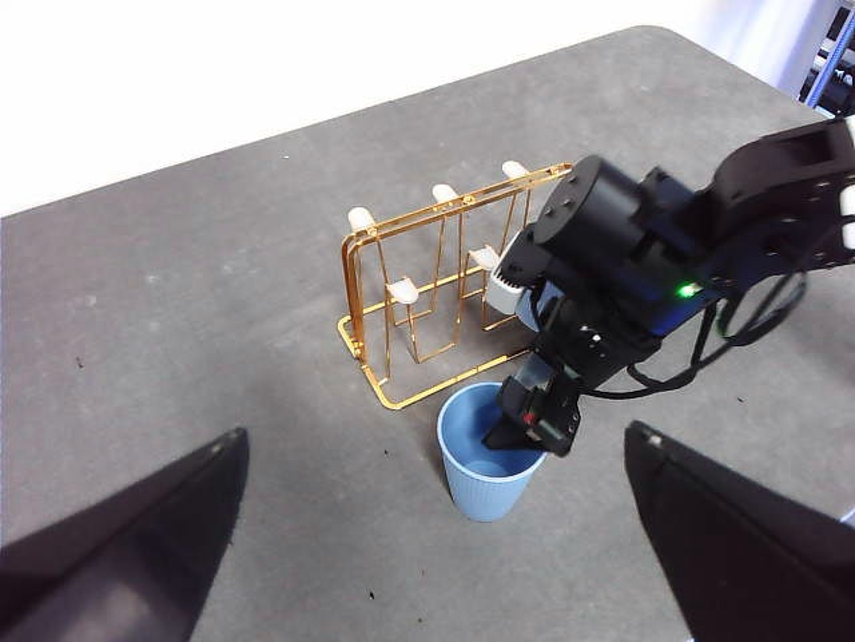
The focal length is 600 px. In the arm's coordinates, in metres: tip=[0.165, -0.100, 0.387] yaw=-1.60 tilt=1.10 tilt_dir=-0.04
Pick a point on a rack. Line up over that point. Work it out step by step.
Rack: at (456, 203)
Spot straight below the gripper: below the picture
Error right in the picture: about 0.020 m
Error up in the picture: about 0.354 m
Picture right, in the arm's axes = (cos(yaw), sin(yaw)) = (cos(-1.60), sin(-1.60)) = (-0.029, -1.000)
Picture up, in the arm's axes = (-sin(yaw), cos(yaw)) = (1.000, -0.029)
Move = error right * picture right + error up * picture up = 0.020 * (-0.029, -1.000) + 0.354 * (1.000, -0.029) = (0.353, -0.030) m
Target = tip + move = (0.165, -0.100) + (0.353, -0.030) = (0.518, -0.130) m
Distance to move = sqrt(0.353^2 + (-0.030)^2) = 0.354 m
Lined up to begin with (within 0.02 m)? 0.354 >= 0.02, so no
